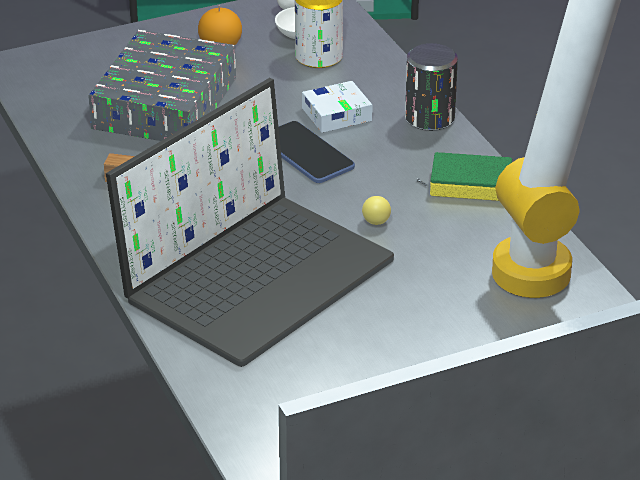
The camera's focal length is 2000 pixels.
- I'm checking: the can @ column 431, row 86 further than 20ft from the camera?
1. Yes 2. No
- 2
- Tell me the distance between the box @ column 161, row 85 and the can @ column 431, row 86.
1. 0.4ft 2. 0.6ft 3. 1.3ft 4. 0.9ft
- 3
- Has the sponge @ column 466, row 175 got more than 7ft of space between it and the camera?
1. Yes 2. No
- 1
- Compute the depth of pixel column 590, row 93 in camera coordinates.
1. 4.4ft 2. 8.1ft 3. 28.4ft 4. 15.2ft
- 2
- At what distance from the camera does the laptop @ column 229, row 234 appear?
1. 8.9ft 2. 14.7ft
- 1
